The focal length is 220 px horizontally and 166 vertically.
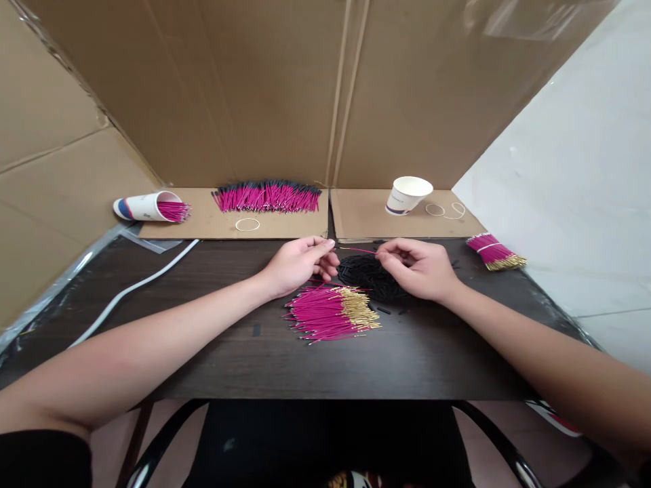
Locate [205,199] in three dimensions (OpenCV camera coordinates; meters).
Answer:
(-0.270, -0.132, 0.471)

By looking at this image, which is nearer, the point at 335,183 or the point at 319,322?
the point at 319,322

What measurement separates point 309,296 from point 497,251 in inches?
14.00

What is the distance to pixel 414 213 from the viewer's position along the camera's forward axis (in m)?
0.493

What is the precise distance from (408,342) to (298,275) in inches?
7.62

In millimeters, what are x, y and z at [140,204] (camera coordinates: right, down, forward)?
(-331, -92, 369)

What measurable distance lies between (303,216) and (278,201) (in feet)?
0.229

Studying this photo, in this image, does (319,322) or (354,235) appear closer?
(319,322)

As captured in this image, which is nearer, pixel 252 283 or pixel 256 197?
pixel 252 283

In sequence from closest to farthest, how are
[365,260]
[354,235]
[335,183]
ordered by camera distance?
[365,260] < [354,235] < [335,183]

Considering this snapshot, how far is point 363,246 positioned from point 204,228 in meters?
0.317

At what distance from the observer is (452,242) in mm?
462

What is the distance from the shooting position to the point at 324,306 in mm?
306

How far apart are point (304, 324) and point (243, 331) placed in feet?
0.281

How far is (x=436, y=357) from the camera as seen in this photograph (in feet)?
0.960

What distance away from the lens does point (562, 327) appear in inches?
13.90

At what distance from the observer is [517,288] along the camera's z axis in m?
0.388

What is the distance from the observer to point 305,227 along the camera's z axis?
0.435 m

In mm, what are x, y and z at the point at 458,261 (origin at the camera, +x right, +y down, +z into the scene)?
(253, 45, 422)

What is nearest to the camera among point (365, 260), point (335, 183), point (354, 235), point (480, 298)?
point (480, 298)

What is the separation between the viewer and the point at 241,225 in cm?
42.3

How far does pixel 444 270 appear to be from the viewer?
0.943ft

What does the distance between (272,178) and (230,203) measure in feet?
0.399
